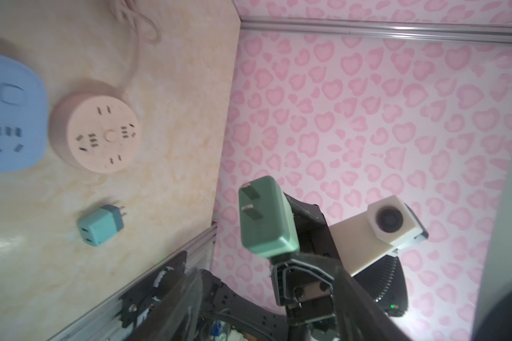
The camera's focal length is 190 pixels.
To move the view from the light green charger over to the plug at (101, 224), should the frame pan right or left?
left
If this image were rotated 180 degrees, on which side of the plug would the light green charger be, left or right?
left
